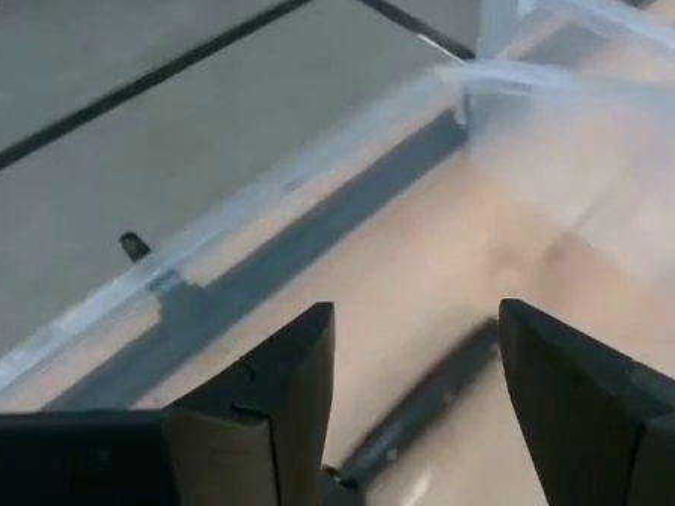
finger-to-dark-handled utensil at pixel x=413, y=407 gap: 15.8 cm
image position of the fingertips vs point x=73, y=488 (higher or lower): higher
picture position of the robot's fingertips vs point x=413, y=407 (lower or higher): higher
